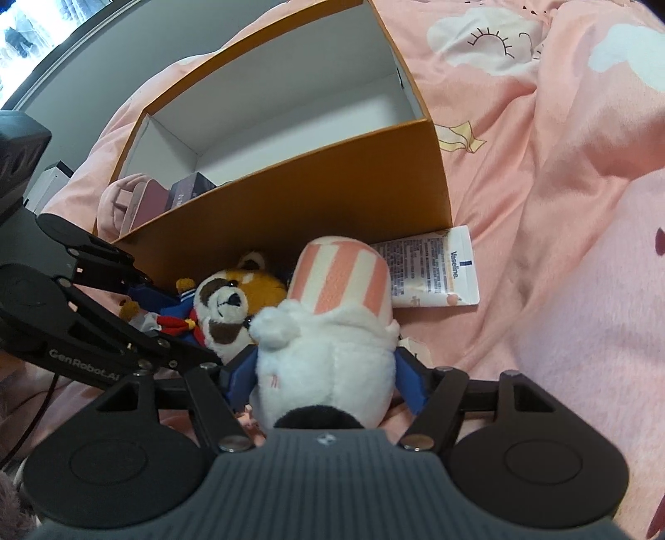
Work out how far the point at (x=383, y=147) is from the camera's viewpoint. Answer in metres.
0.134 m.
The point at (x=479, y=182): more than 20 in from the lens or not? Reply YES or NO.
NO
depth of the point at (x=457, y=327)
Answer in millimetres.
178 mm.
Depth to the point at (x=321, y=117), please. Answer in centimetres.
I'd say 31.1 cm.
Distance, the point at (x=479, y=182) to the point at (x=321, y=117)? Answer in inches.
It's about 7.6 in.
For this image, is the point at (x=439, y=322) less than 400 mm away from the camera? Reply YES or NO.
YES
